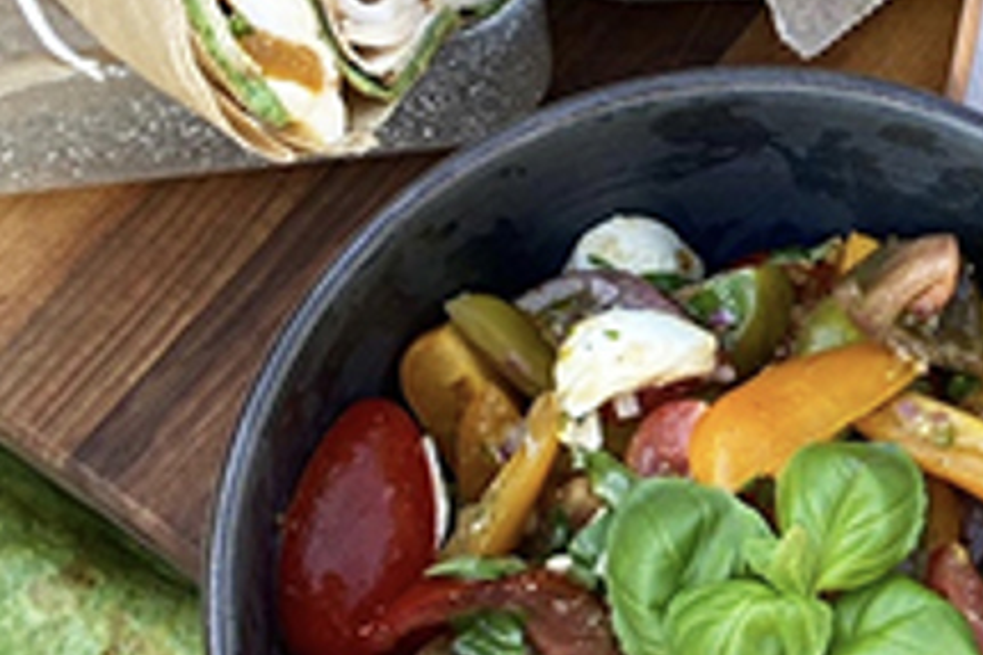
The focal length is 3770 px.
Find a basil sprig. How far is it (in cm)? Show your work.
Position in the image: (787, 592)
Endpoints: (605, 569), (961, 615)
Size in the image = √((961 - 605)² + (615 - 569)²) = 359 px
True size ≈ 5.0 cm
Distance from the camera = focal length × true size / size in the image = 3770 × 5.0 / 359 = 52.5 cm
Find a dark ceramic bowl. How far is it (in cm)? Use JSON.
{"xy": [735, 208], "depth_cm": 61.0}
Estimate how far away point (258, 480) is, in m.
0.558
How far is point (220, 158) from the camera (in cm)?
66.0
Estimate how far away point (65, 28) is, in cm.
65.2
